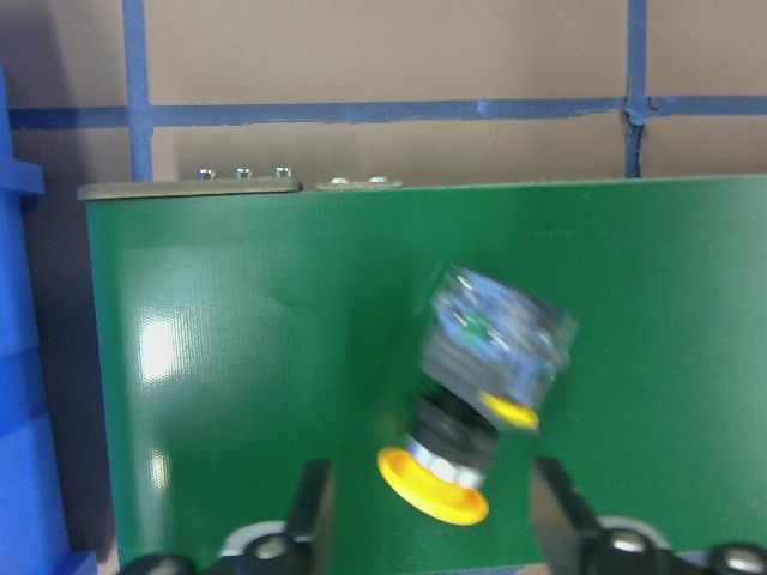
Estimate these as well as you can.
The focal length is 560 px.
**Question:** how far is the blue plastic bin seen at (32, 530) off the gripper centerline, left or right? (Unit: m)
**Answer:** left by 0.170 metres

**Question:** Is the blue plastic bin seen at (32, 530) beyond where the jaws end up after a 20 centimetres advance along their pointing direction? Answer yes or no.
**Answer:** no

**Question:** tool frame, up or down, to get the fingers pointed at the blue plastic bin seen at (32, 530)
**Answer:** down

